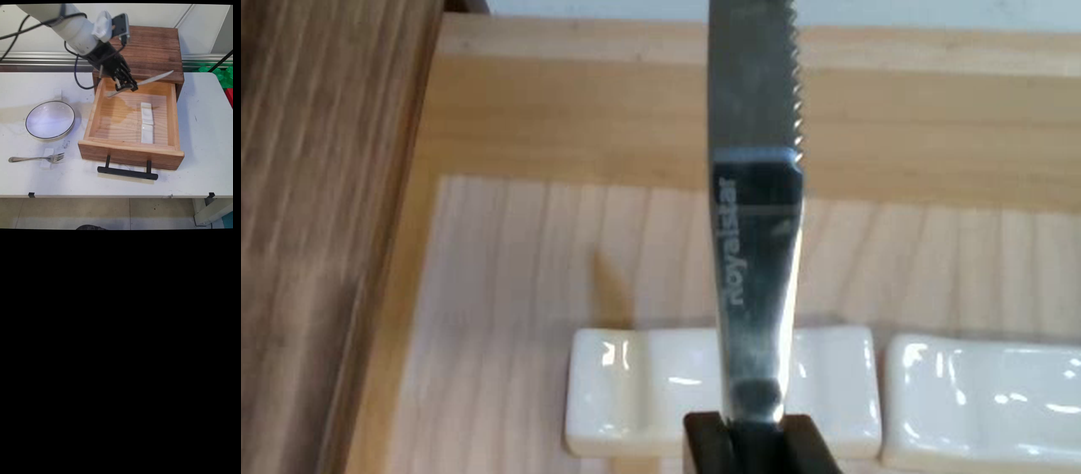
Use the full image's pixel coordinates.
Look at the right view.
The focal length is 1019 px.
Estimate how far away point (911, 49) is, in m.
0.304
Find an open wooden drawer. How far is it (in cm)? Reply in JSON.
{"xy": [533, 110], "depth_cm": 35.5}
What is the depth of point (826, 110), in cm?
32.8
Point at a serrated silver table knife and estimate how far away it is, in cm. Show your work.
Location: (754, 212)
Endpoints: (710, 158), (799, 153)
Apparent size = √((799 - 710)² + (158 - 153)²) = 89 px
Real size ≈ 1.4 cm
Depth = focal length × real size / apparent size = 1019 × 1.4 / 89 = 16.0 cm
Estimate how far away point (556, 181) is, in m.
0.406
